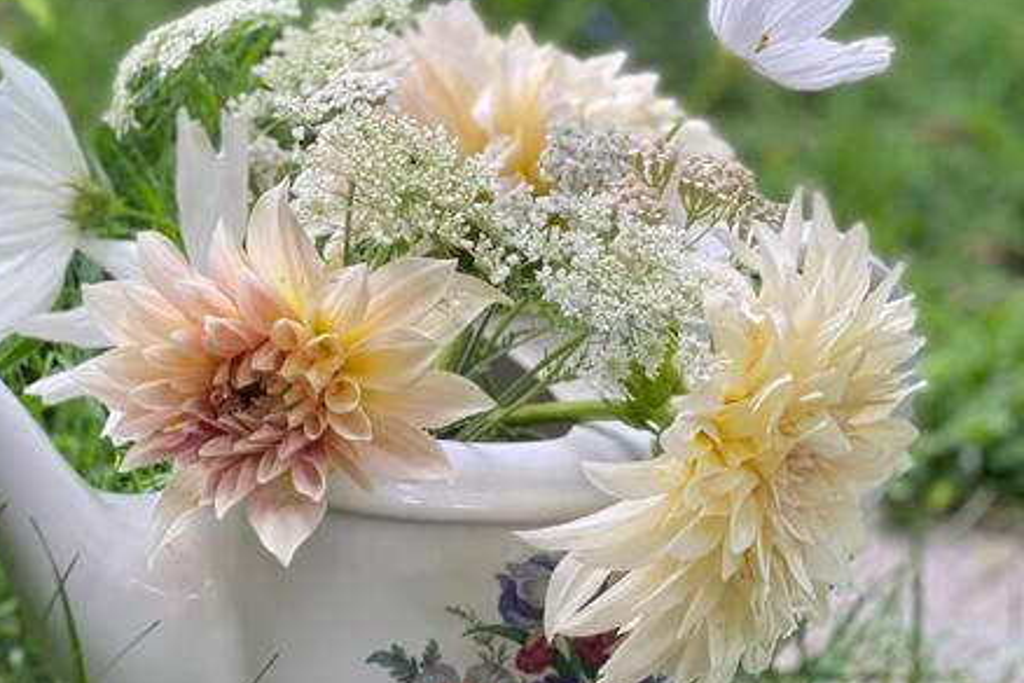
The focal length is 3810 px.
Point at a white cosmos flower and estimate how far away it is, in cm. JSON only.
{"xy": [12, 204], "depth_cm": 104.2}
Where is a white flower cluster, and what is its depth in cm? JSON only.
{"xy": [609, 279], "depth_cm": 97.5}
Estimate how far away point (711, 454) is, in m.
0.957
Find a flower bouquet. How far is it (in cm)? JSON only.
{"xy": [457, 403], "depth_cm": 97.5}
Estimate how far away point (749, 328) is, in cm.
96.2
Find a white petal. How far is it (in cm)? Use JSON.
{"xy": [195, 188], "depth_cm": 99.9}
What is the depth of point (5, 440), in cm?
102.1
